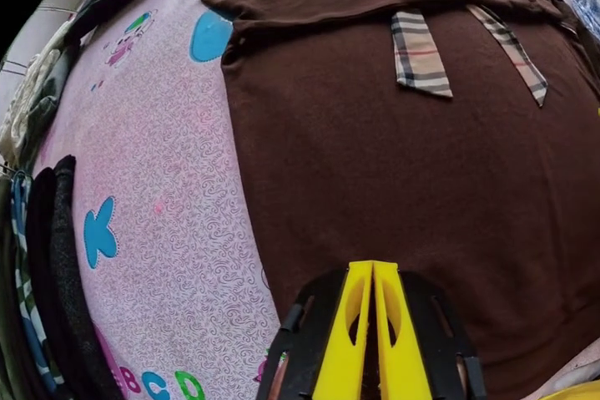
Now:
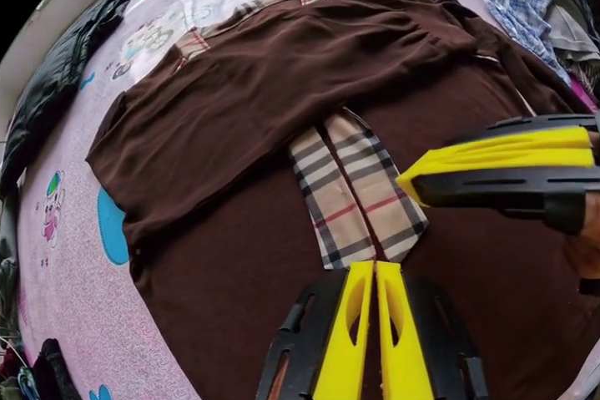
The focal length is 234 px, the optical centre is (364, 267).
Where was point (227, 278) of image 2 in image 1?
[334, 74]
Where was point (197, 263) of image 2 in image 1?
[304, 59]
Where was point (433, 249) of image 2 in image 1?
[525, 115]
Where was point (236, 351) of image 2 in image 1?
[316, 139]
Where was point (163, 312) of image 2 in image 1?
[242, 96]
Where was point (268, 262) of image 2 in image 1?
[381, 71]
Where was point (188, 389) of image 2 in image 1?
[227, 184]
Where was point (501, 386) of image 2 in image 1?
[565, 279]
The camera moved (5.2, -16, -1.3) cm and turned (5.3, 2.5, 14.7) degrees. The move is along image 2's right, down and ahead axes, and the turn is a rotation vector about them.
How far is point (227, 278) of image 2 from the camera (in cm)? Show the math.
In image 1: (334, 74)
Lens distortion: too large to triangulate
Depth ~ 20.1 cm
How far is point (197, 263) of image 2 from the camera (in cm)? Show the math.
In image 1: (304, 59)
Lens distortion: too large to triangulate
Depth ~ 19.8 cm
